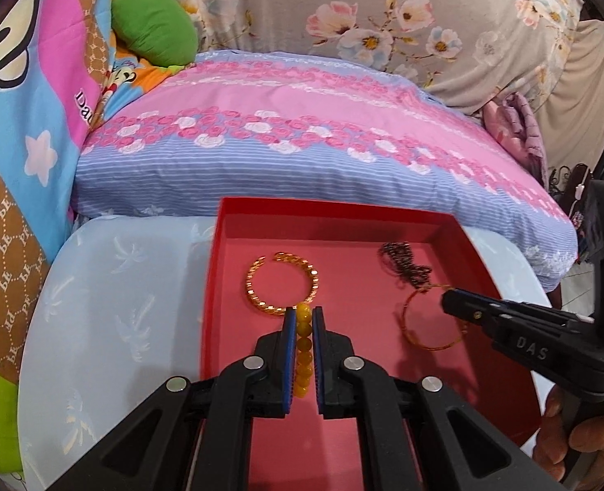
point [356, 197] depth from viewpoint (cm) = 30.3
point [183, 237] depth (from camera) (cm) = 22.3
closer: point [493, 269] or point [346, 302] = point [346, 302]
estimated depth of point [242, 97] (cm) = 39.1
depth reading for point [268, 320] (cm) = 18.4
distance camera to point [356, 38] (cm) = 71.2
